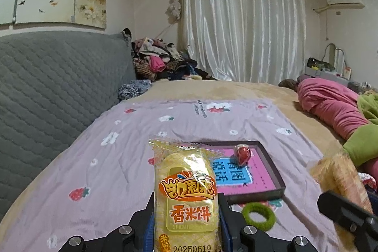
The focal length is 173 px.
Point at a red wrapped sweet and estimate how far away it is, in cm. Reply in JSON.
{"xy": [243, 154], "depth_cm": 48.3}
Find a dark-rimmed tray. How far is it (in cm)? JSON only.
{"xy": [275, 181], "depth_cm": 42.7}
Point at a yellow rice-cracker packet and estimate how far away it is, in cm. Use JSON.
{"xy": [185, 173], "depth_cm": 11.1}
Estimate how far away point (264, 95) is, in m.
1.192
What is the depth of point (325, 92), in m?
0.726
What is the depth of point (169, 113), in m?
0.828
